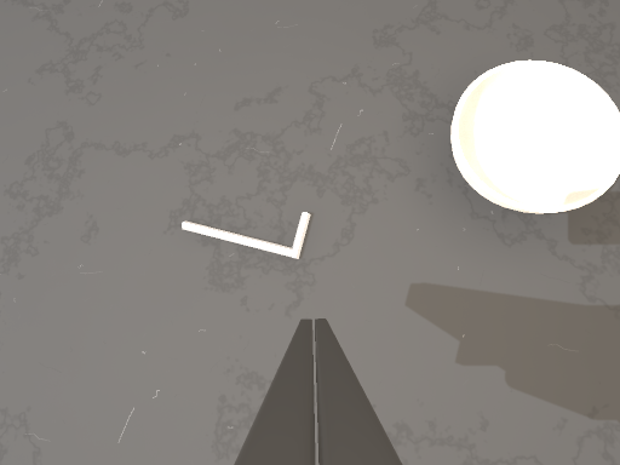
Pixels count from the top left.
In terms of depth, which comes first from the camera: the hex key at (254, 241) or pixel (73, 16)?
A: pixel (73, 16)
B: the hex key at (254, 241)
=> B
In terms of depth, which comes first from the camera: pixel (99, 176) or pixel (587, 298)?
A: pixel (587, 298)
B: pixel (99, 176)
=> A
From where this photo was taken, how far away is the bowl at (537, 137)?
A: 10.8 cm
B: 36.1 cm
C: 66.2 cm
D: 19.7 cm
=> D
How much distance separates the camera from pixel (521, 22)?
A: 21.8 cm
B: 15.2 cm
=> A
